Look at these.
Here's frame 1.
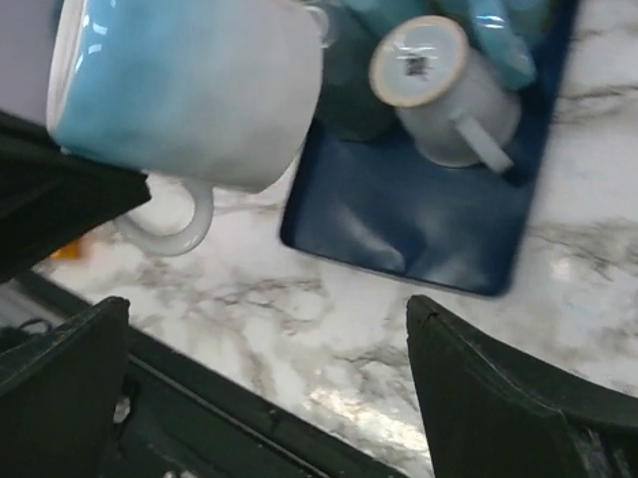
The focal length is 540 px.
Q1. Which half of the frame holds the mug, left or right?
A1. Right

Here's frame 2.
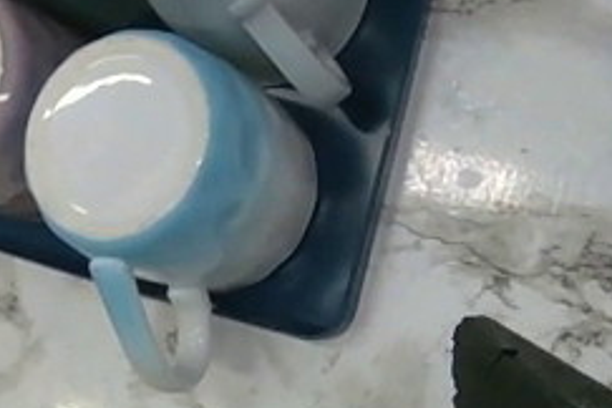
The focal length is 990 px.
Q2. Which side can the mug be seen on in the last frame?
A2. Left

